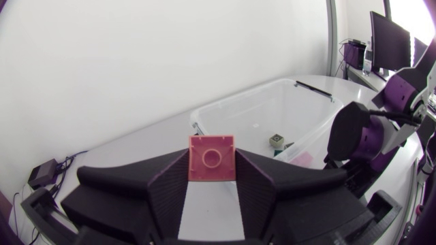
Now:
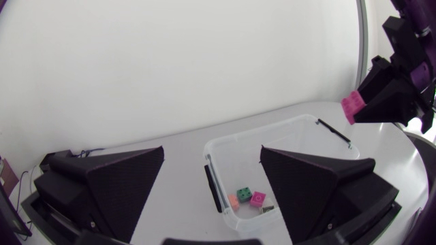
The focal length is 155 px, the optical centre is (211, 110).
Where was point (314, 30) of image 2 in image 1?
[281, 9]
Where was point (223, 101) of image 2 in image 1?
[199, 83]
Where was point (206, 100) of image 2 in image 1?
[182, 84]
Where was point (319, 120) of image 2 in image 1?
[297, 81]
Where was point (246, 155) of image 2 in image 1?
[233, 122]
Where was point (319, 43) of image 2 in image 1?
[287, 21]
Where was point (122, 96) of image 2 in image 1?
[99, 91]
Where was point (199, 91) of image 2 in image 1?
[175, 75]
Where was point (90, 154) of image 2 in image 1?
[75, 159]
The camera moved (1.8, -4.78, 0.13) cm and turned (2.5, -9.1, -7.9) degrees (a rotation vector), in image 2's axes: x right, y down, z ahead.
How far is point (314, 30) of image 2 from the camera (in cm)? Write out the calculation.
In image 1: (281, 9)
Lens distortion: too large to triangulate
Depth by eye: about 63.8 cm
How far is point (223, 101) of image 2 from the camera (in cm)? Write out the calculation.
In image 1: (199, 83)
Lens distortion: small
Corrected for the turn = (199, 83) rotated by (-2.5, 9.1, 7.9) degrees = (227, 90)
Shift in y = 90 - 101 = -11 px
Pixels from centre = 90 - 110 = -20 px
Depth = (focal length * move down - pixels from centre * move ahead) / shift = (155 * (-4.78) - (-20) * 0.13) / (-11) = (-740.9 - (-2.6)) / (-11) = -738.3 / (-11) = 67.1 cm
